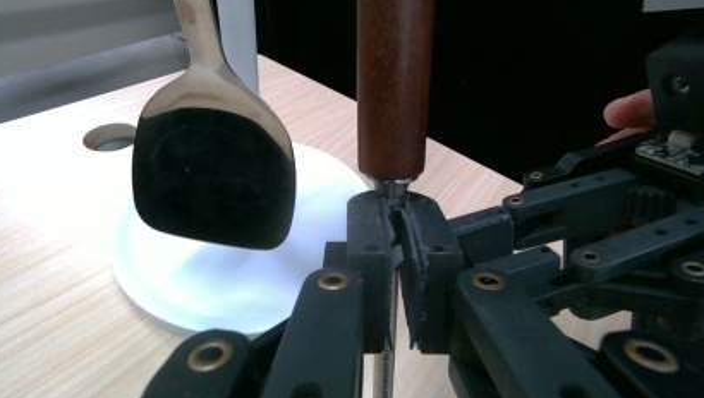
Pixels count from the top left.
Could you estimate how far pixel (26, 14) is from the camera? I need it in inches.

Around 44.3 in

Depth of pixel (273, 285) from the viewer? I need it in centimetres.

Around 25.8 cm

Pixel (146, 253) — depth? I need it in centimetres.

Around 26.5 cm

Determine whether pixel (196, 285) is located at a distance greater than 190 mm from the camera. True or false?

True

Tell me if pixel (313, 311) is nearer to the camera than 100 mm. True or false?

True

